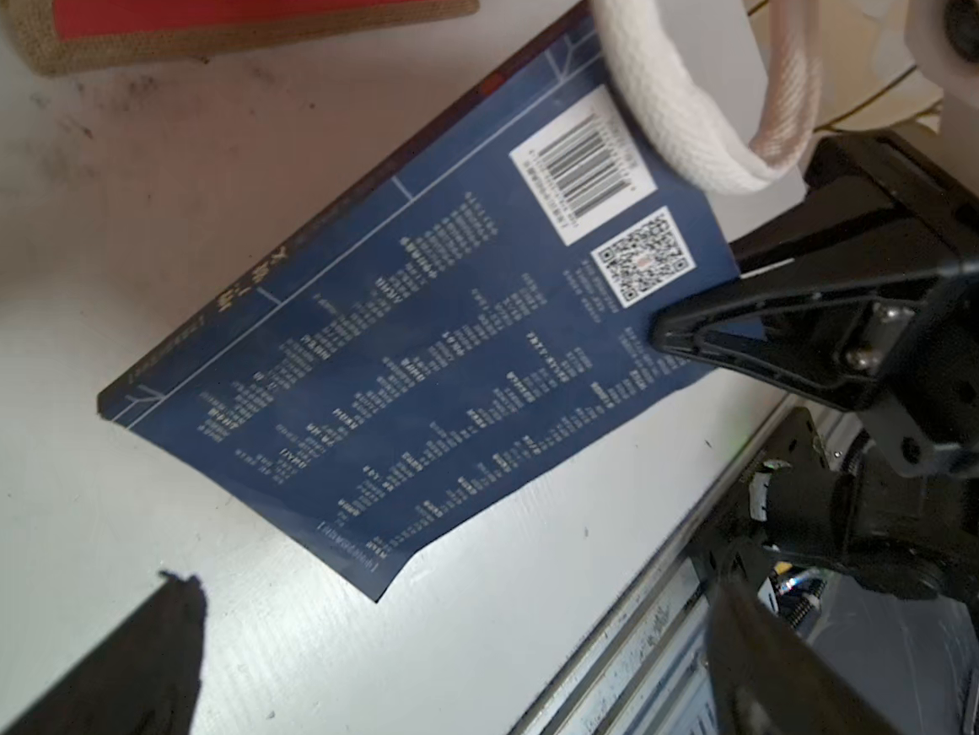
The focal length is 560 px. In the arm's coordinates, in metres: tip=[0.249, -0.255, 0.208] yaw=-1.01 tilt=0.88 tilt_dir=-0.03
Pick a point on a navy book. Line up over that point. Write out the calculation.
Navy book: pixel (420, 365)
Going straight down, the gripper lands at: (246, 514)
Error right in the picture ≈ 0.037 m
Error up in the picture ≈ 0.048 m
Picture right, in the arm's axes = (cos(yaw), sin(yaw)) = (cos(-1.01), sin(-1.01)) = (0.532, -0.847)
Picture up, in the arm's axes = (-sin(yaw), cos(yaw)) = (0.847, 0.532)
Move = error right · picture right + error up · picture up = 0.037 · (0.532, -0.847) + 0.048 · (0.847, 0.532) = (0.060, -0.006) m
New position = tip + move = (0.249, -0.255) + (0.060, -0.006) = (0.309, -0.261) m
Length of the move = √(0.060² + (-0.006)²) = 0.060 m
Already lined up (within 0.02 m)? 0.060 ≥ 0.02, so no
